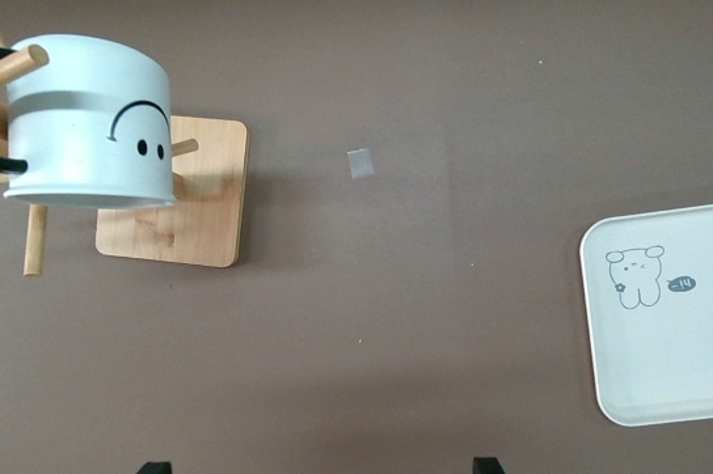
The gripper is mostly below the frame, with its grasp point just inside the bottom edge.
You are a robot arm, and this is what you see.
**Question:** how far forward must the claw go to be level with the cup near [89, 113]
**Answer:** approx. 10.5 centimetres

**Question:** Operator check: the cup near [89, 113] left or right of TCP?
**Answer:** left

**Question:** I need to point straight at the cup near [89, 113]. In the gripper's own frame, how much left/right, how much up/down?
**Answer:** 12.7 centimetres left; 13.8 centimetres up

